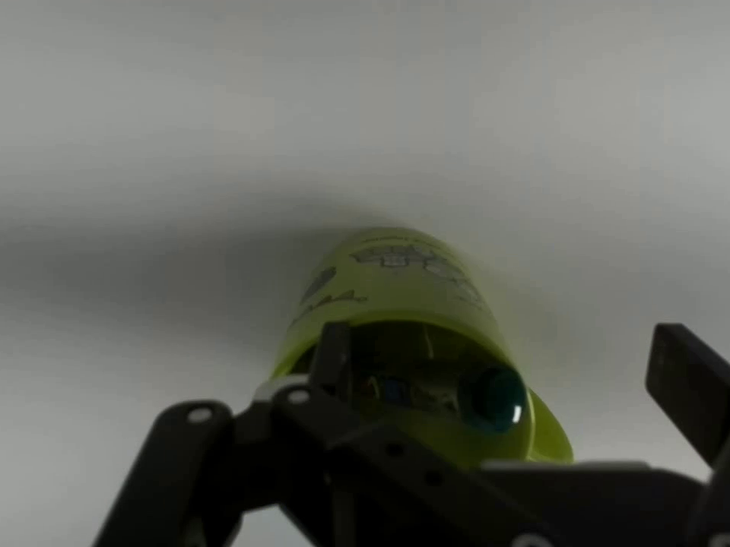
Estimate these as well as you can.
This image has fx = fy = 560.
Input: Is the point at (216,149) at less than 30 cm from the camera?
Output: yes
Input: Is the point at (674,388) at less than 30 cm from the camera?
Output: yes
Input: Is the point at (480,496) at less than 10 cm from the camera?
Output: yes
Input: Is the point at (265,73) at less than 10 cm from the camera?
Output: no
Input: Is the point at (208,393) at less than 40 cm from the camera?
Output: yes
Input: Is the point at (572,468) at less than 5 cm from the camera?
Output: no
